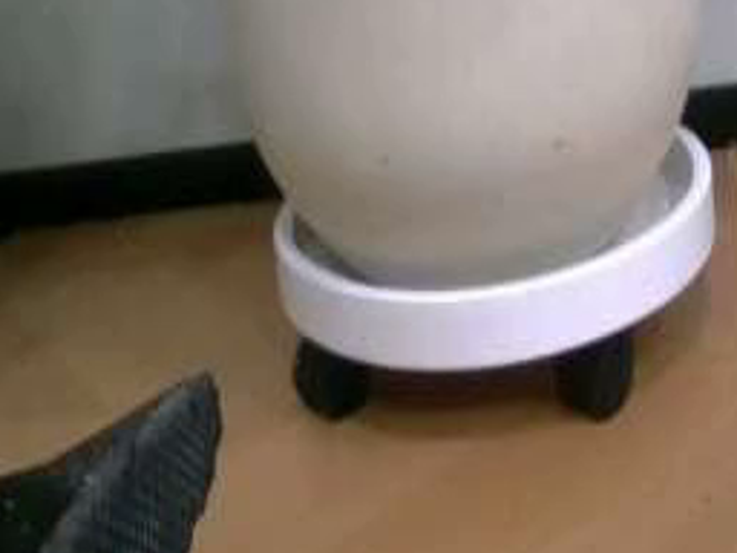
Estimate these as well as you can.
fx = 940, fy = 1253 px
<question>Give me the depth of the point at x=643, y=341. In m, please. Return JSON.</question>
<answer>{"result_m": 0.811}</answer>
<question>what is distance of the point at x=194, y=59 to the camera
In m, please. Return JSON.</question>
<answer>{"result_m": 1.262}</answer>
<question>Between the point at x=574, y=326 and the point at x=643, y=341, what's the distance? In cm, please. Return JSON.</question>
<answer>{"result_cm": 15.6}</answer>
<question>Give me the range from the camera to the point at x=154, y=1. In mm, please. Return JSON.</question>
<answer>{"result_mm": 1252}</answer>
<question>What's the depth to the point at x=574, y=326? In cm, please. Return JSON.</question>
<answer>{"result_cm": 68.6}</answer>
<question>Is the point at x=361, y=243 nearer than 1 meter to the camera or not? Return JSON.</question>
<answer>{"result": true}</answer>
